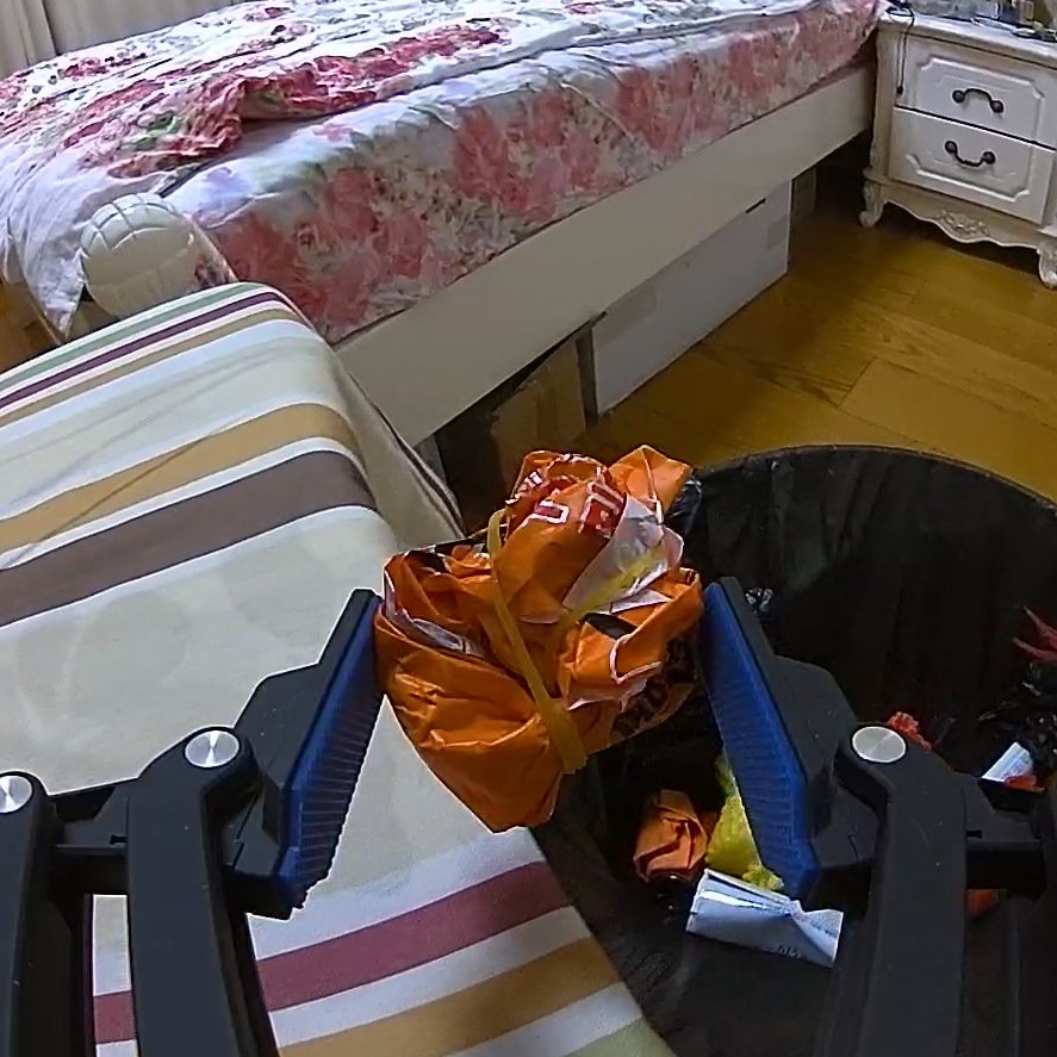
Planning a pinch grasp on the orange plastic bag near column 535, row 642: how wide is it?
2.0 inches

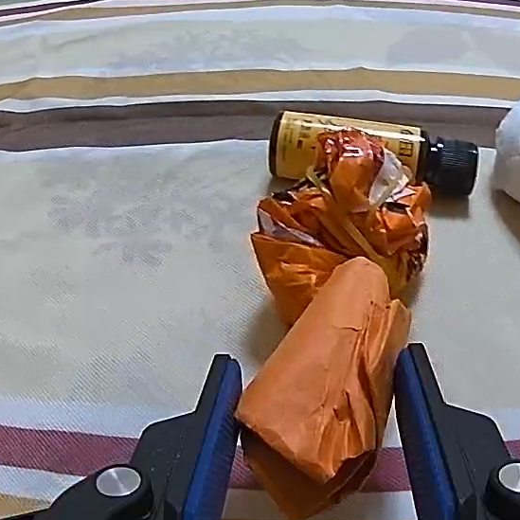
Planning a pinch grasp on the orange paper bag near column 316, row 403: how wide is it?
1.1 inches

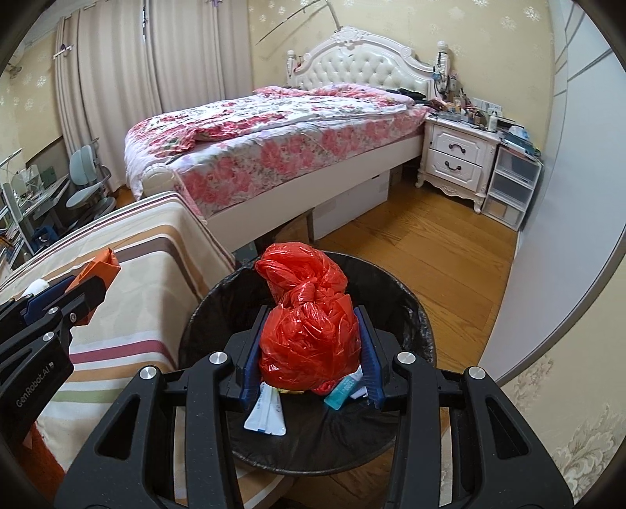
Planning a pinch grasp on the knotted red plastic bag near column 309, row 336: how wide is it?
1.4 inches

